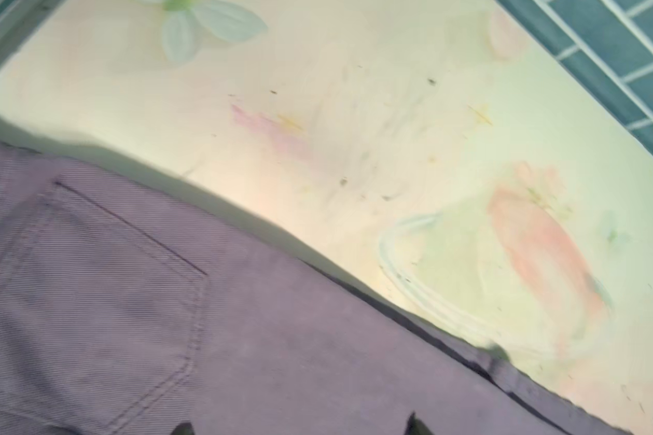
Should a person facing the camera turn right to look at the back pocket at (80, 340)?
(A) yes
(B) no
A
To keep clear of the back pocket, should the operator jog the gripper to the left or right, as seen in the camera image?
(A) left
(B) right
B
